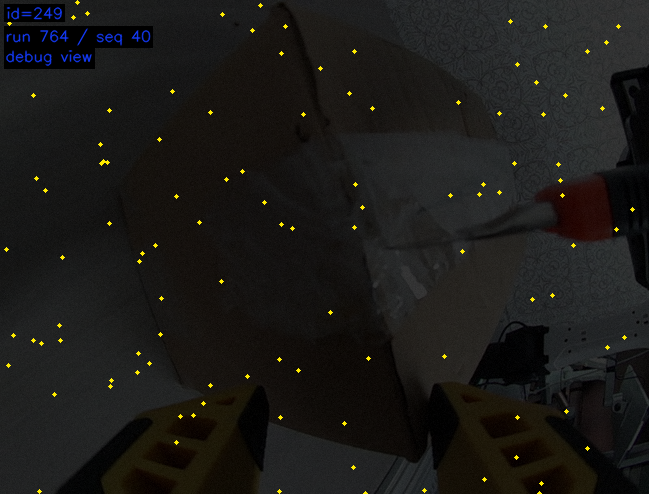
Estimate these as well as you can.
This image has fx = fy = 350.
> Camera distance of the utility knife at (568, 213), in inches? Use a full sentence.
The distance between the lens and the utility knife at (568, 213) is 2.3 inches.
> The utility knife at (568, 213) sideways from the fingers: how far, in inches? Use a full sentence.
I need to move sideways to line up with the utility knife at (568, 213), and the move is 1.8 inches right.
